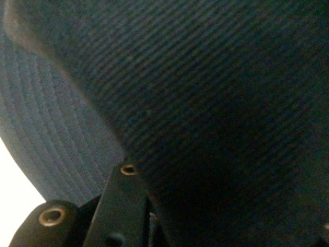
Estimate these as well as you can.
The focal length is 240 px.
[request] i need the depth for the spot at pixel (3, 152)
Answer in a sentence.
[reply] The spot at pixel (3, 152) has a depth from the camera of 21.6 cm.
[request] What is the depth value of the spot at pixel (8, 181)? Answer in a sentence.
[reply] From the lens, the spot at pixel (8, 181) is about 21.8 cm away.
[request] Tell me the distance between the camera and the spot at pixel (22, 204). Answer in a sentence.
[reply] The spot at pixel (22, 204) appears at a camera distance of 22.2 cm.
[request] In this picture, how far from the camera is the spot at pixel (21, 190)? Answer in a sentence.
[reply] The range from the camera to the spot at pixel (21, 190) is 22.0 cm.
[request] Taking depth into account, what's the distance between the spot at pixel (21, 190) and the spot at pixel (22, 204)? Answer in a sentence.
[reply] The spot at pixel (21, 190) and the spot at pixel (22, 204) are 1.5 cm apart.
